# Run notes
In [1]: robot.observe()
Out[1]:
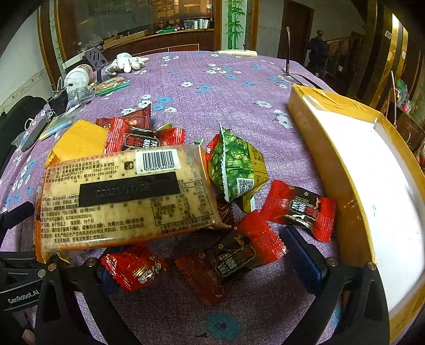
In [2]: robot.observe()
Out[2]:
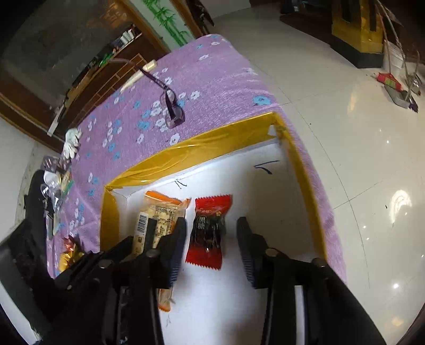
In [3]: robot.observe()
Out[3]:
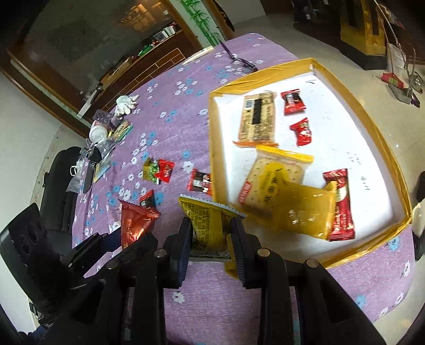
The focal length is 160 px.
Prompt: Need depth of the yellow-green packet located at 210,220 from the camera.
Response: 11.4 cm

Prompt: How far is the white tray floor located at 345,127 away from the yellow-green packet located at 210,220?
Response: 23.4 cm

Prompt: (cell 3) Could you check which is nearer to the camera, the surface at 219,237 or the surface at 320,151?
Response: the surface at 219,237

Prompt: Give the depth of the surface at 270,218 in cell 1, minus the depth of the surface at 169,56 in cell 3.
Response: -80.7 cm

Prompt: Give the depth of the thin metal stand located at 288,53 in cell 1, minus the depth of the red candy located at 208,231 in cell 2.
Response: 15.0 cm

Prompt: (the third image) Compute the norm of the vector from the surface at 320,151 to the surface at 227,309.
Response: 24.4 cm

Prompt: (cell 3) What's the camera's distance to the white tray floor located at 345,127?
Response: 17.3 cm

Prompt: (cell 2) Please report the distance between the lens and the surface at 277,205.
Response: 12.9 cm

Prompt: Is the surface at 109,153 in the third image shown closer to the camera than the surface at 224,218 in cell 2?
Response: nope

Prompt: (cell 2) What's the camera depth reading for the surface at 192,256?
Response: 13.4 cm

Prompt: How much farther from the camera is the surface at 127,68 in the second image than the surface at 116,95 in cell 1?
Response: 52.1 cm

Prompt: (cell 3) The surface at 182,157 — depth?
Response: 31.2 cm

